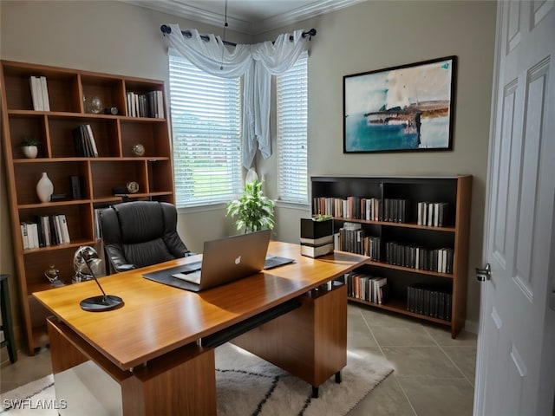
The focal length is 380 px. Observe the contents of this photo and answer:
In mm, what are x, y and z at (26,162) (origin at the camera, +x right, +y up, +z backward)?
(-1903, 345, -2863)

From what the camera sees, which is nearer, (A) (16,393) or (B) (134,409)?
(B) (134,409)

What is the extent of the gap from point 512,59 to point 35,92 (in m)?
3.05

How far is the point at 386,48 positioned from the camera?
336 cm

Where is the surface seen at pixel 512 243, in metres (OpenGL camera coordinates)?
(0.77, -0.12, -1.24)

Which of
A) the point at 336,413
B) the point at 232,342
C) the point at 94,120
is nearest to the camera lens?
the point at 336,413

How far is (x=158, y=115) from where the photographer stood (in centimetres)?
351

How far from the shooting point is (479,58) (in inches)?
113

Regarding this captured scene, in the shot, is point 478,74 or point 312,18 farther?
point 312,18

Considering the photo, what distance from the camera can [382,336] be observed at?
2.99 meters

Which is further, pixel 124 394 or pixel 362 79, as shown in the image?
pixel 362 79

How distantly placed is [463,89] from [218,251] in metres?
2.38

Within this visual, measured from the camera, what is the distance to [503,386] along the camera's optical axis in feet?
4.23

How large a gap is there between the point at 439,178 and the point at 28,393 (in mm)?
3163

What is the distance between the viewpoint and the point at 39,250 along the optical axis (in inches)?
113

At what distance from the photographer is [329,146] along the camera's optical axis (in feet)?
12.7

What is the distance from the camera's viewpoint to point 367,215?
11.3ft

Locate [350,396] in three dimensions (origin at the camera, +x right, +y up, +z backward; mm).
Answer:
(432, -1111, -2225)

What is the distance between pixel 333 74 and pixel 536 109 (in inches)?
114

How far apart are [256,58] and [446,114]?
7.14 ft

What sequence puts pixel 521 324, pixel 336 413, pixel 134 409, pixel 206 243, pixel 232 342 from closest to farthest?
1. pixel 521 324
2. pixel 134 409
3. pixel 206 243
4. pixel 336 413
5. pixel 232 342

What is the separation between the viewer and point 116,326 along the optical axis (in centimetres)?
148

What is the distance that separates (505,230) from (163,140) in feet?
10.0
